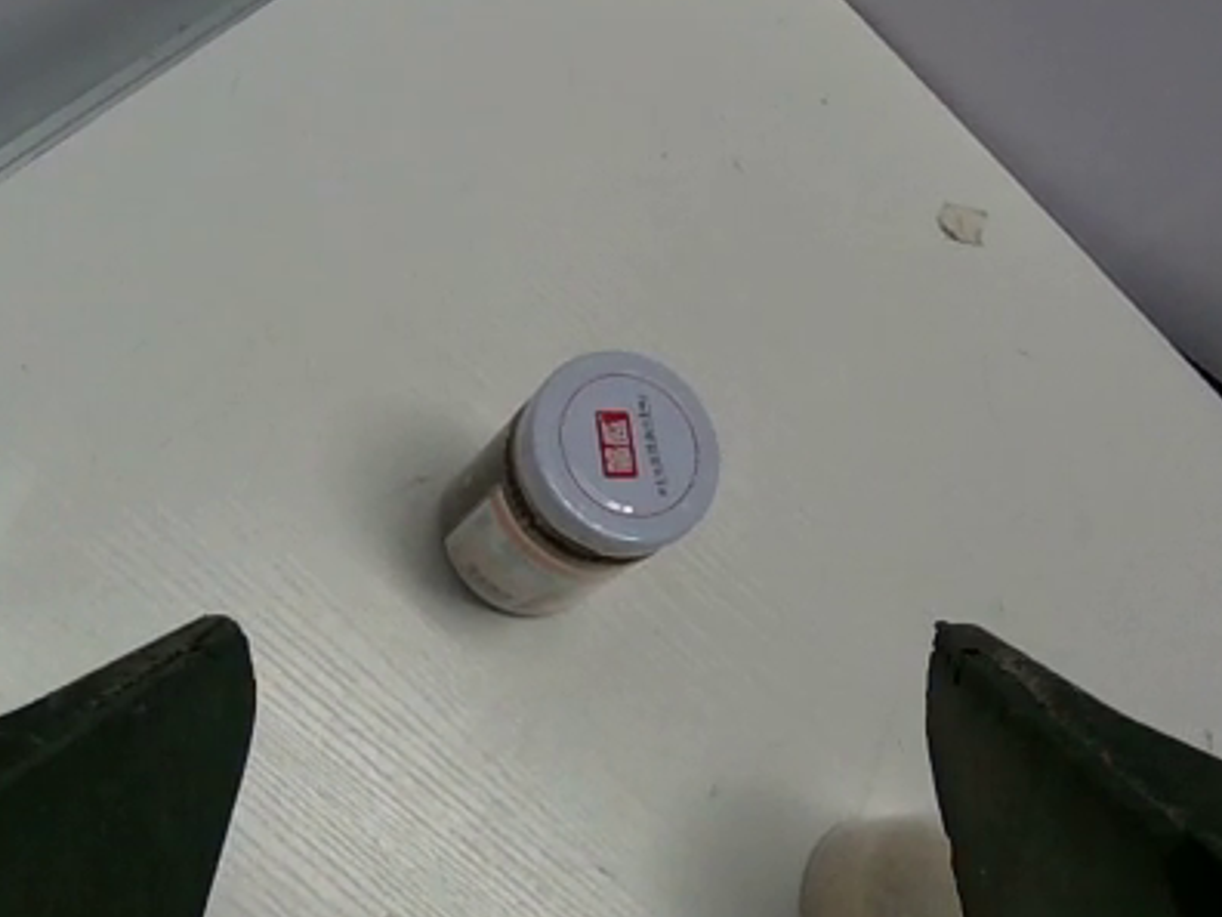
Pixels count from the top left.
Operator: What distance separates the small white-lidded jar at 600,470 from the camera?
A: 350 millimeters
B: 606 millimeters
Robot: A
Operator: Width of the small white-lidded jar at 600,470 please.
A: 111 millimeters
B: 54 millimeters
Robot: B
